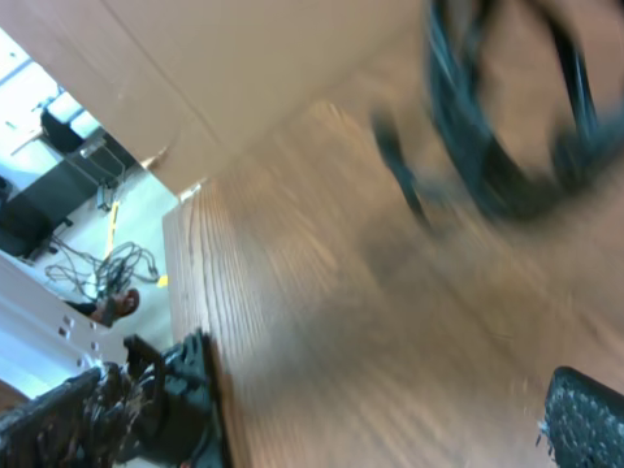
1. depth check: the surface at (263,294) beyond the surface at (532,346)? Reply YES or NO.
YES
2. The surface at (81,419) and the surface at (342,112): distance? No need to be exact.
about 79 centimetres
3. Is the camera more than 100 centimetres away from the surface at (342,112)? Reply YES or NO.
NO
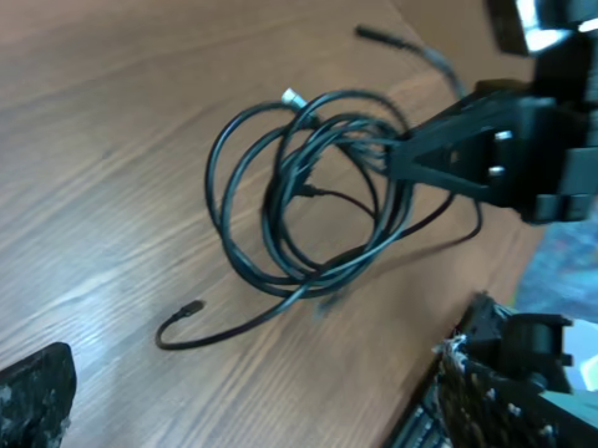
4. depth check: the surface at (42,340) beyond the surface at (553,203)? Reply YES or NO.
YES
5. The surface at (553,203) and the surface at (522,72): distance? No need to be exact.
about 78 centimetres
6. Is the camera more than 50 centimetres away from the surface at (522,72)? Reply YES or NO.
YES
